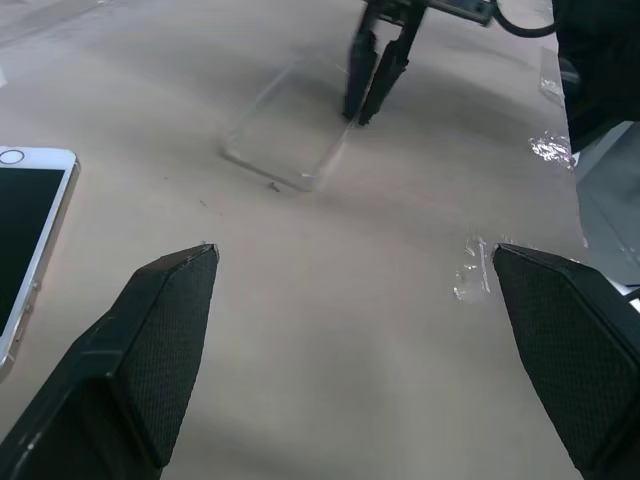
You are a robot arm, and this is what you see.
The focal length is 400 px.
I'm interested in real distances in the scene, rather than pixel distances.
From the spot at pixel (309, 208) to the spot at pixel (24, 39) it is 0.231 meters.
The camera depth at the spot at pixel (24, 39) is 0.260 meters.
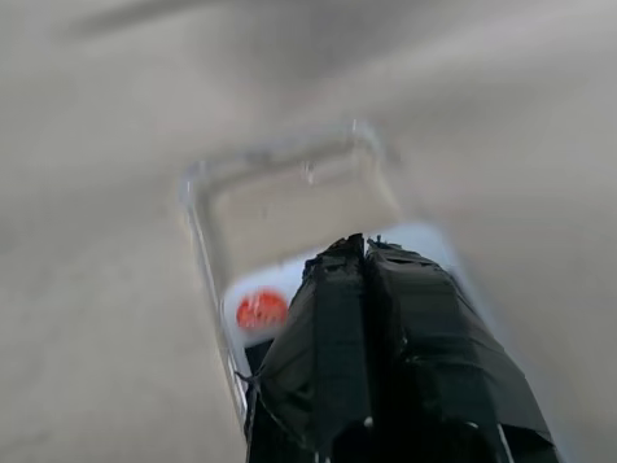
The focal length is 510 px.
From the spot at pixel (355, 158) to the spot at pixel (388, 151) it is 0.010 meters.
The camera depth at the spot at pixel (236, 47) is 0.179 meters.
